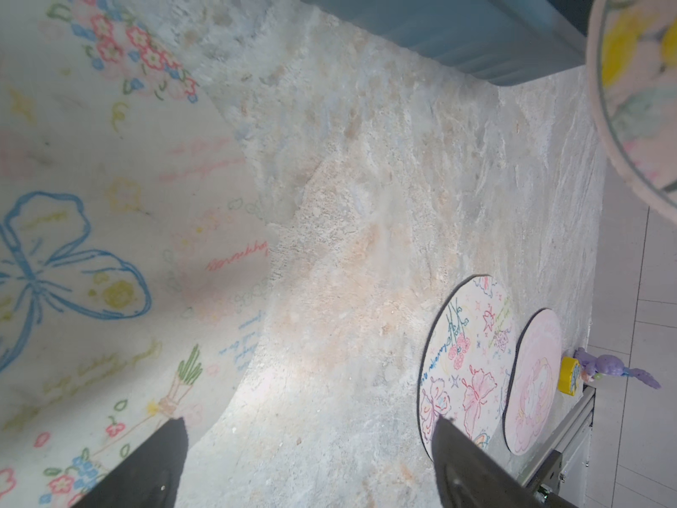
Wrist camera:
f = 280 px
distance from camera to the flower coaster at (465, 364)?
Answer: Its depth is about 0.269 m.
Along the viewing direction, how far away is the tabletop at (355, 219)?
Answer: Estimated at 0.171 m.
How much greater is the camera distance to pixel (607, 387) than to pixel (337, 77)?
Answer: It's 0.427 m deeper.
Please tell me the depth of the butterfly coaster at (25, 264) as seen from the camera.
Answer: That's 0.082 m.
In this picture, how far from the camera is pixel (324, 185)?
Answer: Roughly 0.154 m.
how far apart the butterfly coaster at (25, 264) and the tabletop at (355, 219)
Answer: Somewhere around 0.143 m.
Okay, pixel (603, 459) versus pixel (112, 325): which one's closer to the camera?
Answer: It looks like pixel (112, 325) is nearer.
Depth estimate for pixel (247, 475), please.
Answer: 0.139 m from the camera.
